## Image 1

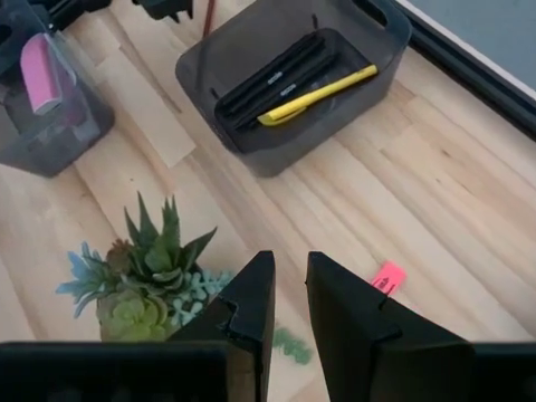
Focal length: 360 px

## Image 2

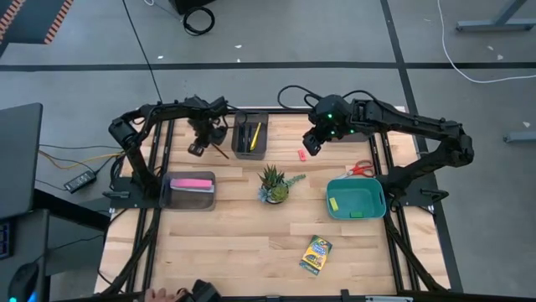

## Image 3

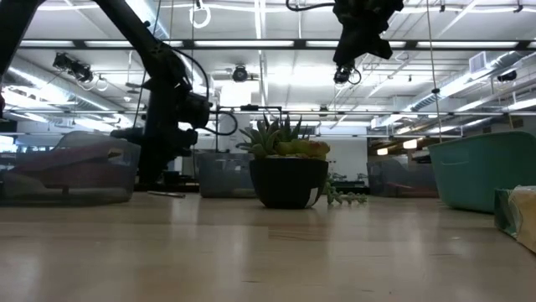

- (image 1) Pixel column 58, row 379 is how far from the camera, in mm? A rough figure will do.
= 35
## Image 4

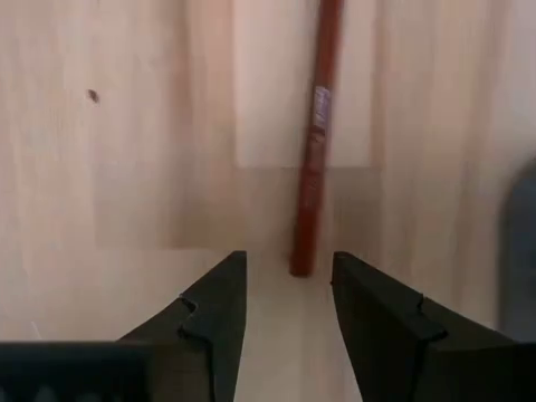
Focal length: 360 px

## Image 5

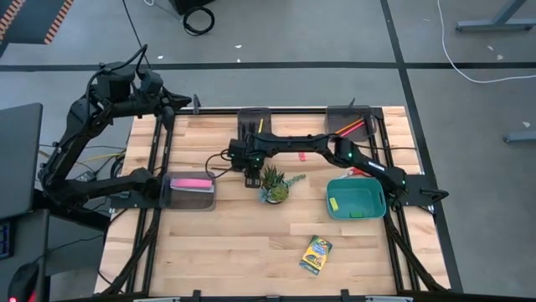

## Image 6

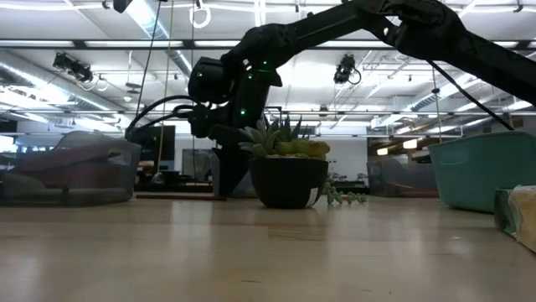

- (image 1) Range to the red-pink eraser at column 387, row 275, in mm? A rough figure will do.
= 336
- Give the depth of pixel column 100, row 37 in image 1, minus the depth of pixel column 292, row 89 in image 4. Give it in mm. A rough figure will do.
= 402
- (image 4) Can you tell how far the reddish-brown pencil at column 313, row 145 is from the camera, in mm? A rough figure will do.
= 106
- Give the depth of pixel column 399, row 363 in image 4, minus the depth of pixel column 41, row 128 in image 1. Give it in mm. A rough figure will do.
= -319
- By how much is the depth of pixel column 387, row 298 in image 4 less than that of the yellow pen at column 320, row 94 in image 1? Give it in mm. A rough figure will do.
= 312
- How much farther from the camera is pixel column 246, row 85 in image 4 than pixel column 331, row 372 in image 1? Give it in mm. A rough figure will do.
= 21
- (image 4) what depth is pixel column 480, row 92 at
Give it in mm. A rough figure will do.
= 105
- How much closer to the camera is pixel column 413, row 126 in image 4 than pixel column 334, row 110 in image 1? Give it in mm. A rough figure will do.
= 255
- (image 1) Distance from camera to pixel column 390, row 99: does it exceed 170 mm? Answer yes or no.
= yes
